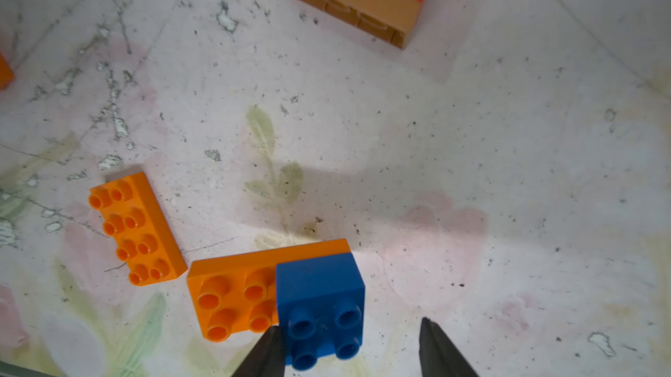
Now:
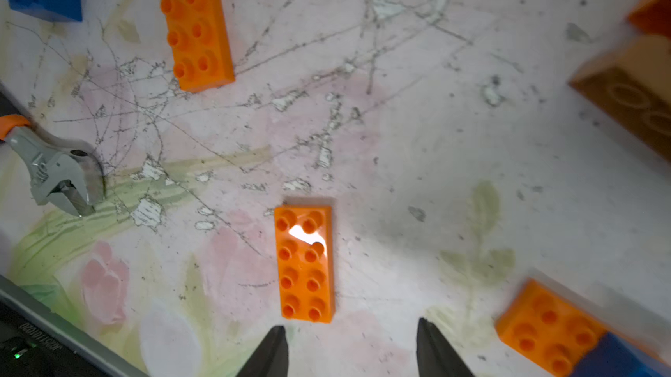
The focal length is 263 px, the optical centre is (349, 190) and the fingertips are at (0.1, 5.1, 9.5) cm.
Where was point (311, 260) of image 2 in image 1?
[132, 226]
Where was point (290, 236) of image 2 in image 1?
[110, 210]
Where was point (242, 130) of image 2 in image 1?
[43, 124]
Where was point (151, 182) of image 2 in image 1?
out of view
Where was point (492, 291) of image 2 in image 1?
[296, 205]
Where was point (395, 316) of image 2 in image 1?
[234, 253]
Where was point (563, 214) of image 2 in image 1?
[322, 115]
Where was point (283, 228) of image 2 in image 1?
[98, 205]
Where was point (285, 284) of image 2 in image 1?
[123, 255]
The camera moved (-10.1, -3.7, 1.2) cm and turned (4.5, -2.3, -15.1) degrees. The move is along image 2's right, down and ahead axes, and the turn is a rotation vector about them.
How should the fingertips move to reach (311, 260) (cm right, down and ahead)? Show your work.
In image 1: (132, 226)
Lens distortion: small
With the camera's turn undone = (132, 226) rotated by (-4.5, 2.3, 15.1) degrees = (144, 190)
Shift in x = 144 − 311 = -167 px
Pixels from centre = 144 − 349 = -205 px
Depth = (focal length × move right − pixels from centre × move ahead) / shift = (263 × (-10.1) − (-205) × 1.2) / (-167) = (-2656.3 − (-246)) / (-167) = -2410.3 / (-167) = 14.4 cm
Right of the camera ≈ -2.1 cm
Down from the camera ≈ 3.6 cm
Offset = (right, down, depth) − fingertips = (-2.1, 3.6, 14.4) − (0.1, 5.1, 9.5) = (-2.2, -1.5, 4.9) cm
Between the fingers? no
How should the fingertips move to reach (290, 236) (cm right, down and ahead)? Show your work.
In image 1: (110, 210)
Lens distortion: small
With the camera's turn undone = (110, 210) rotated by (-4.5, 2.3, 15.1) degrees = (129, 170)
Shift in x = 129 − 290 = -161 px
Pixels from centre = 129 − 349 = -220 px
Depth = (focal length × move right − pixels from centre × move ahead) / shift = (263 × (-10.1) − (-220) × 1.2) / (-161) = (-2656.3 − (-264)) / (-161) = -2392.3 / (-161) = 14.9 cm
Right of the camera ≈ -3.4 cm
Down from the camera ≈ 2.4 cm
Offset = (right, down, depth) − fingertips = (-3.4, 2.4, 14.9) − (0.1, 5.1, 9.5) = (-3.5, -2.7, 5.4) cm
Between the fingers? no
